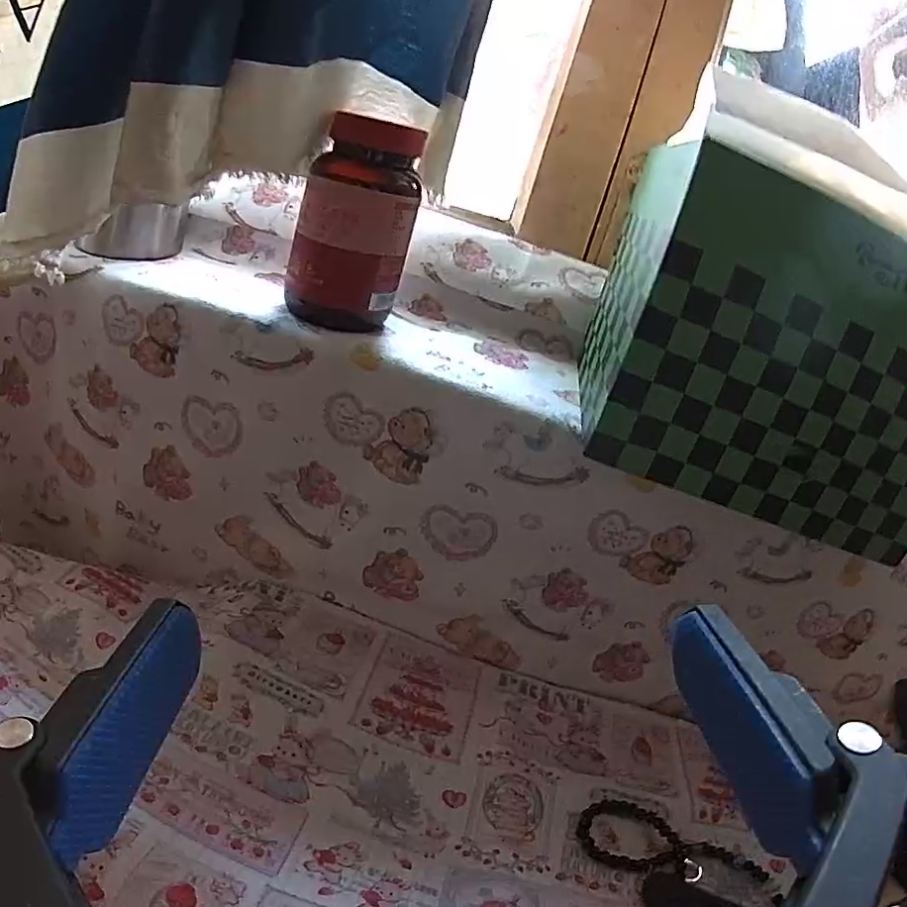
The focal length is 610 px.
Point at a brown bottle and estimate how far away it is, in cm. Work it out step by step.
Position in the image: (356, 231)
Edge pixels: (300, 212), (410, 239)
Span in the image = √((410 − 300)² + (239 − 212)²) = 113 px
Actual span ≈ 5.3 cm
Depth = focal length × actual span ÷ span in the image = 610 × 5.3 ÷ 113 = 28.6 cm
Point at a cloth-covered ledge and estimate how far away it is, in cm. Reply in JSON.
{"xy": [258, 367], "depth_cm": 27.0}
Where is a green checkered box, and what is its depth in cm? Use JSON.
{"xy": [790, 377], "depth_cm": 20.1}
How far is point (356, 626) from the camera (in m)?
0.31
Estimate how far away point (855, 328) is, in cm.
18.7
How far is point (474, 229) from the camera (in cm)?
35.9
